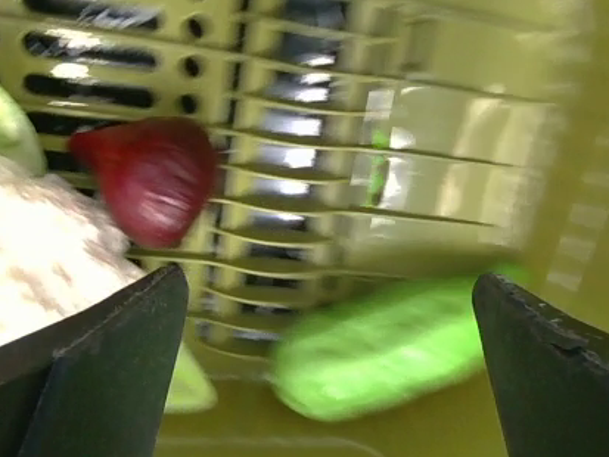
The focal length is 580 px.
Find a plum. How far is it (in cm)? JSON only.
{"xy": [146, 177], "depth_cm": 20.9}
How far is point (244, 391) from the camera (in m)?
0.309
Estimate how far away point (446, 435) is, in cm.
28.3
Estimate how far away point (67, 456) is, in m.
0.084
